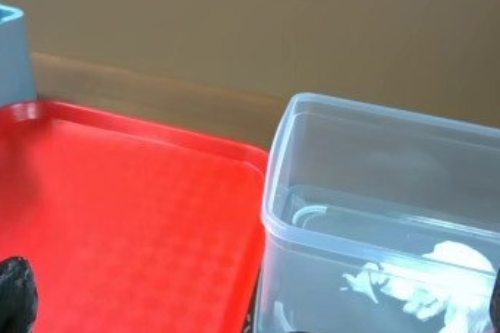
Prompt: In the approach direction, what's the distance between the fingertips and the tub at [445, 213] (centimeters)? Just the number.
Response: 26.9

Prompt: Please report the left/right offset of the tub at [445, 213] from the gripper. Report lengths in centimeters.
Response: right by 15.7

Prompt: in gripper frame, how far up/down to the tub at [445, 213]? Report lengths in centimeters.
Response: down by 18.7

